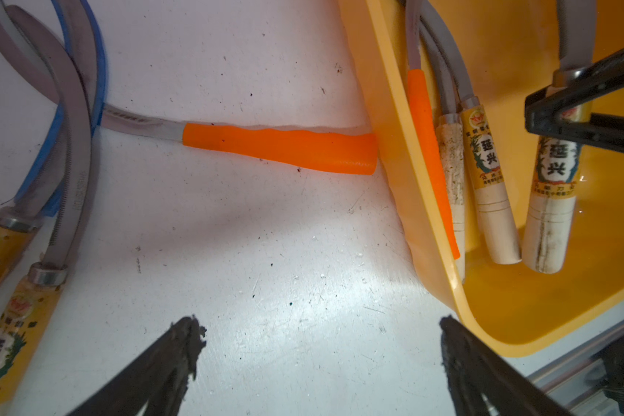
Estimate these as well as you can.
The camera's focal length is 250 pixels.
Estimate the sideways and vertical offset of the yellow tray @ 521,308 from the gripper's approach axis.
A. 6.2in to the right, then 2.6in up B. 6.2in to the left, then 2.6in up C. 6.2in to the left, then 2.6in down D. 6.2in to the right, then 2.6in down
D

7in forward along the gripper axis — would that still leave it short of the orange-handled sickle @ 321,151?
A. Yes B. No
B

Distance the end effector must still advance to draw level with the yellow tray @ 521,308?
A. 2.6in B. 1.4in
A

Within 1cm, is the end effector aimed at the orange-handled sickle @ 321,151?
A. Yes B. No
B

